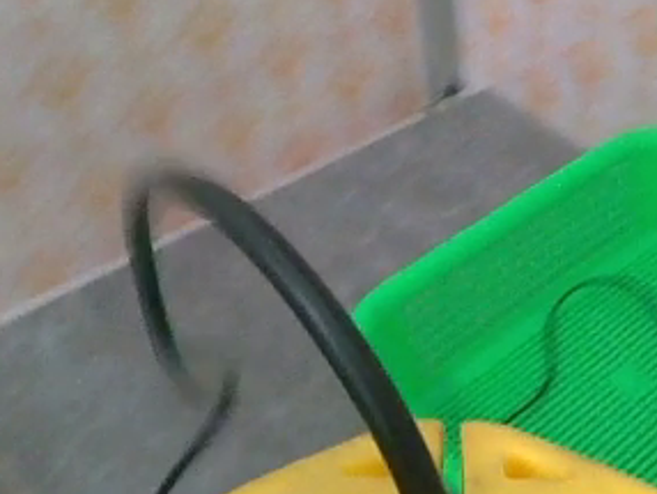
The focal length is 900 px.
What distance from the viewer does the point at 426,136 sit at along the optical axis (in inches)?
37.01

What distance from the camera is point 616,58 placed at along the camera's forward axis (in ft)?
2.584

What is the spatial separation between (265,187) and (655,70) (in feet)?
1.342

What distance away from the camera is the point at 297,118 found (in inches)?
38.52

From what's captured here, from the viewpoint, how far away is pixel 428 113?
0.978 metres

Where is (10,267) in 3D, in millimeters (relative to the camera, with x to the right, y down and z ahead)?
(-294, 16, 900)

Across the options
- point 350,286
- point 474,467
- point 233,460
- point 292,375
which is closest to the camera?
point 474,467

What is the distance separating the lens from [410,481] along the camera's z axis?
7.1 cm

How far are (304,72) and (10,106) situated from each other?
11.43 inches

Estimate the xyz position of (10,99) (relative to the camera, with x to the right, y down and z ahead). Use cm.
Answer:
(-27.2, -12.9, 81.2)

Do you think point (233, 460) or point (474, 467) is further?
point (233, 460)

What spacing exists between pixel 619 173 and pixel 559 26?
0.624ft

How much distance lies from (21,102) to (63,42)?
6.4cm

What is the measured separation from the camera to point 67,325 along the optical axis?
2.688 feet

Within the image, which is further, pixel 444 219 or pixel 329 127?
pixel 329 127

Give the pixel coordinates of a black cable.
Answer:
[338, 345]

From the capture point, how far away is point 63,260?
925mm

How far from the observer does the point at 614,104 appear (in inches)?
32.31
